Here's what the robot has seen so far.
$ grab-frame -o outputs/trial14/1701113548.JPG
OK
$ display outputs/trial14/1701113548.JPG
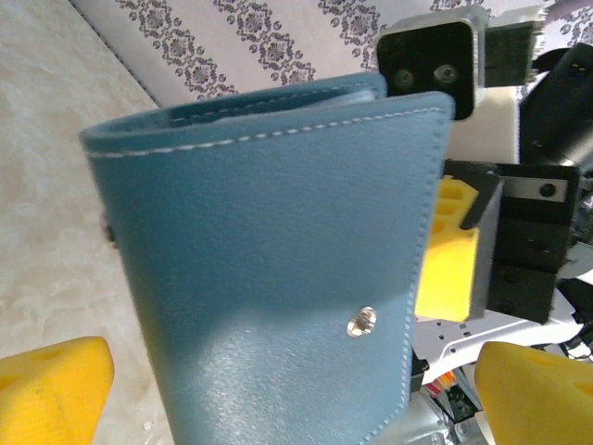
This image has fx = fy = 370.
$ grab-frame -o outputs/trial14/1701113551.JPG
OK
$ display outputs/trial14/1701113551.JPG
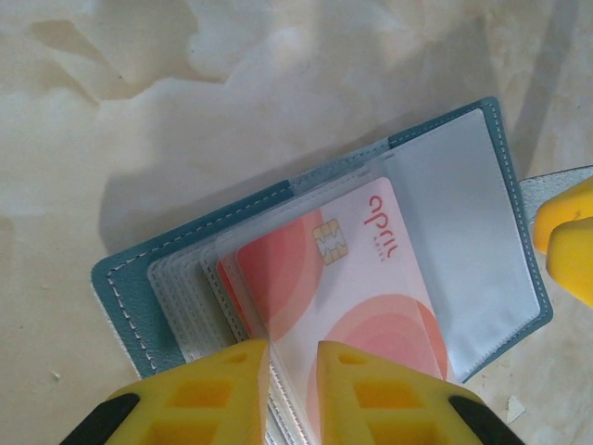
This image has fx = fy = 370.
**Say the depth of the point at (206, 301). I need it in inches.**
I'd estimate 3.6 inches.

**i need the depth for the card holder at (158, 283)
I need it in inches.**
Approximately 3.5 inches.

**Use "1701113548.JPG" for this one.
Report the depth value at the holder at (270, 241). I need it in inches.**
The depth is 2.3 inches.

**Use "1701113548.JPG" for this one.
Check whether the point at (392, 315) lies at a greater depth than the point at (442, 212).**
no

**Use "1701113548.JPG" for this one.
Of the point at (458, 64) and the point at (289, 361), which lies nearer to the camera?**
Looks like the point at (289, 361).

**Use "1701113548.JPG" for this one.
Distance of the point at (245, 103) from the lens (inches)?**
2.8 inches.

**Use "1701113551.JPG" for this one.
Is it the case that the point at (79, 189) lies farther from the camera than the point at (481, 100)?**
no

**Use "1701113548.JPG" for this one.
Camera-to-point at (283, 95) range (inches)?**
The camera is 2.9 inches from the point at (283, 95).

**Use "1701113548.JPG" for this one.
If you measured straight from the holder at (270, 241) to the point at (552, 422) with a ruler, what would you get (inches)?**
I get 2.5 inches.

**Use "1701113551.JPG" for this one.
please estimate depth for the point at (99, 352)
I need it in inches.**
Its depth is about 3.5 inches.

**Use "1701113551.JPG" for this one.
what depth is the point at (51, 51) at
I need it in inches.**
It's about 3.3 inches away.

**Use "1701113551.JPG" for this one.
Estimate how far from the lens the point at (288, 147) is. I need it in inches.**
The camera is 4.5 inches from the point at (288, 147).

